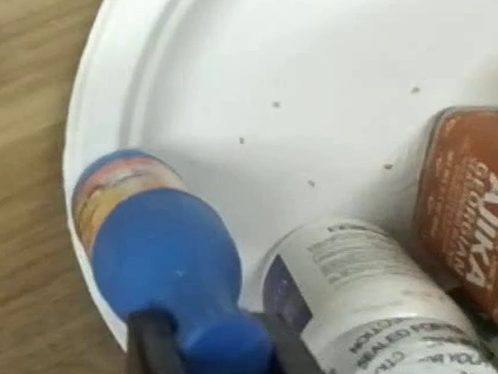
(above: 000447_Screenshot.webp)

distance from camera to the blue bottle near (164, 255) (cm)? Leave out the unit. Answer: 17.4
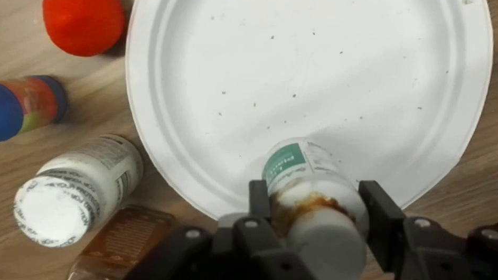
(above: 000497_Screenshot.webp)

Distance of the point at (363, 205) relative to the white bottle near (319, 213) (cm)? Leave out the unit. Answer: 2.2
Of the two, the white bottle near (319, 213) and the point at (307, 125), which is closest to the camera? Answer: white bottle near (319, 213)
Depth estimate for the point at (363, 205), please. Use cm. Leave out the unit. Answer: 15.5
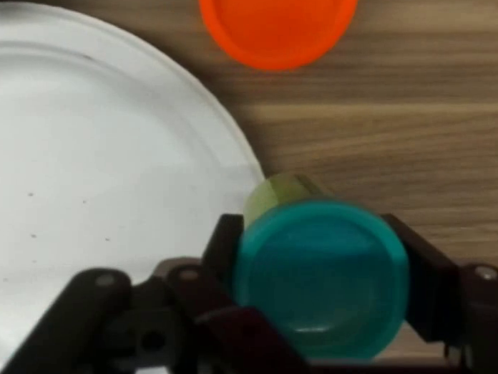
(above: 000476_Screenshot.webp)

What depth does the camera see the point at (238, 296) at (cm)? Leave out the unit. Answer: 11.6
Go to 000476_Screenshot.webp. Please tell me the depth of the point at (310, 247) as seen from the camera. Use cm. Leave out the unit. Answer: 14.5
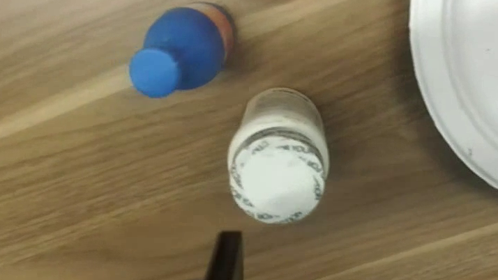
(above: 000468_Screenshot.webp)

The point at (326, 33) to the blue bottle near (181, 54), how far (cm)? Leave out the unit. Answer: 11.0
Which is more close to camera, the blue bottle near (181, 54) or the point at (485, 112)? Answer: blue bottle near (181, 54)
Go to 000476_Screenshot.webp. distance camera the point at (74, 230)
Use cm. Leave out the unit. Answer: 26.3
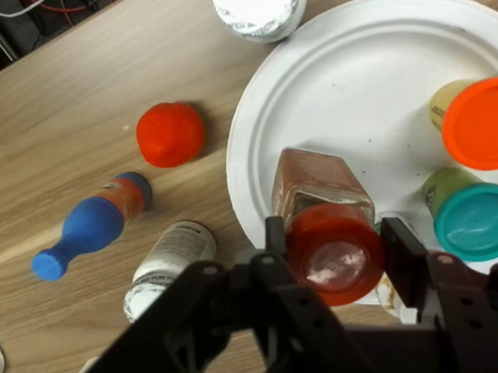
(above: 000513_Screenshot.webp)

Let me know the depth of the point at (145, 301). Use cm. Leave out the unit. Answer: 23.9
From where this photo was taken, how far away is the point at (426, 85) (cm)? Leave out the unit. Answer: 24.6
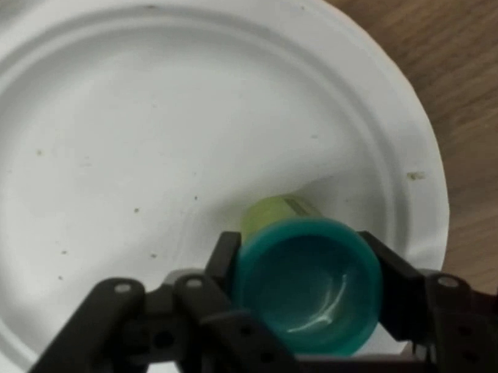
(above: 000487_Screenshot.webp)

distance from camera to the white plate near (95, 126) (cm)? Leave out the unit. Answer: 17.6
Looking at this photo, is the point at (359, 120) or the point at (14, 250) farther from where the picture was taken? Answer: point at (14, 250)
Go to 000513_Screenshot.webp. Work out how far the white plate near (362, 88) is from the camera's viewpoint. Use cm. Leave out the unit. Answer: 25.2
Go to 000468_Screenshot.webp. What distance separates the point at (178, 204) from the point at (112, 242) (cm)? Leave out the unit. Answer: 5.1
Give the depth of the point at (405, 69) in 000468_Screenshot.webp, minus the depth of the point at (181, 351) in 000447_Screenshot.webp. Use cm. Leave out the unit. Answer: 12.3
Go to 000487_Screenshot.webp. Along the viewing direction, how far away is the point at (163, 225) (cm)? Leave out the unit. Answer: 19.6
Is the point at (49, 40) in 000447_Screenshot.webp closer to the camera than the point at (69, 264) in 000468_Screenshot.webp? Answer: Yes.
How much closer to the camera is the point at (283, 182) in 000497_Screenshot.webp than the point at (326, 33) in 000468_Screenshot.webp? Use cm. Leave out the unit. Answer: 10.7
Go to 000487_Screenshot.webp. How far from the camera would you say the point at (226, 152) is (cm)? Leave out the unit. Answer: 18.3
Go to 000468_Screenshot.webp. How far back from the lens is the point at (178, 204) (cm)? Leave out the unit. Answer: 30.9
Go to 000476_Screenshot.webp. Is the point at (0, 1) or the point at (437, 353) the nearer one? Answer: point at (437, 353)
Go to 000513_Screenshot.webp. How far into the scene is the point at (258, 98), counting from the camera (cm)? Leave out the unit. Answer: 24.8
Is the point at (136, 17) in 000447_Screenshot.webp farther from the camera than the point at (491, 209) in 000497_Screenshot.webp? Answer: No.
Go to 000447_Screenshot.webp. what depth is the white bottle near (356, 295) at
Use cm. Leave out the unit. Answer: 22.4
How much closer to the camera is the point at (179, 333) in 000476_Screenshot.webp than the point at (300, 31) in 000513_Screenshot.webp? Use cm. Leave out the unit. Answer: 11.1
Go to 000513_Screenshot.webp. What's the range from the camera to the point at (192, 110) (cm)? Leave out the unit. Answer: 25.6
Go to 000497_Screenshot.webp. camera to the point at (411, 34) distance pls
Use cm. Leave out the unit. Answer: 24.5
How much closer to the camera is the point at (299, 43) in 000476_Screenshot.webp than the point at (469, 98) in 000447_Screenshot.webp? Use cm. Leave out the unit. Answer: 10.1
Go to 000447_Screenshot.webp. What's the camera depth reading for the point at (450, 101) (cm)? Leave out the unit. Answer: 27.8
